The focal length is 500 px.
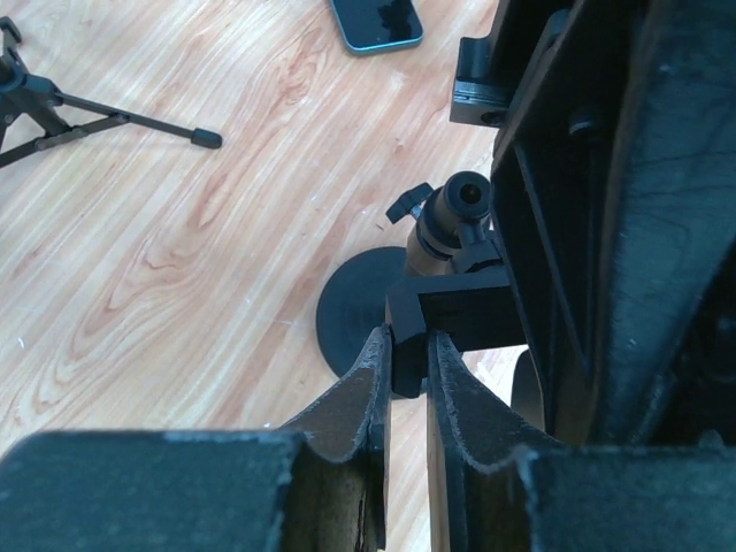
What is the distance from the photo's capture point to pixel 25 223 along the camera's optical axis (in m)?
0.381

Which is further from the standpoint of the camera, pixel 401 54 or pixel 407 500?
pixel 401 54

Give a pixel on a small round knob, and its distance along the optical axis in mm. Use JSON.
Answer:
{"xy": [461, 201], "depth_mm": 175}

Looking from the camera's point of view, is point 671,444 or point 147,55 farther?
point 147,55

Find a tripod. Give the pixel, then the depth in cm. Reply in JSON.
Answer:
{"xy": [13, 115], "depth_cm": 33.9}

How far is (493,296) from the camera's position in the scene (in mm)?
145

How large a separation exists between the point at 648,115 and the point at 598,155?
37 millimetres

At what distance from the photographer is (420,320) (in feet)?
0.435

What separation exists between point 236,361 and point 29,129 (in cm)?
23.8

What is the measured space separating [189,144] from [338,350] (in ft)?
0.661

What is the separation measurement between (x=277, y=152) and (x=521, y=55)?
0.329m

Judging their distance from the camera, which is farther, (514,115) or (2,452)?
(2,452)

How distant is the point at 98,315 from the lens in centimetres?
36.5

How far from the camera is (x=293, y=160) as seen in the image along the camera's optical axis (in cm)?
40.5

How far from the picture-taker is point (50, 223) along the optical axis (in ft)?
1.252

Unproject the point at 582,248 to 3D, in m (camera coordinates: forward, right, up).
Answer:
(0.088, 0.039, 0.005)

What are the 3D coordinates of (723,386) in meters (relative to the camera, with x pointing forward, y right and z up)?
(0.062, 0.048, -0.015)

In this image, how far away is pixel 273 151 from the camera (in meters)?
0.406

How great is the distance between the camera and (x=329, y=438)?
73 millimetres
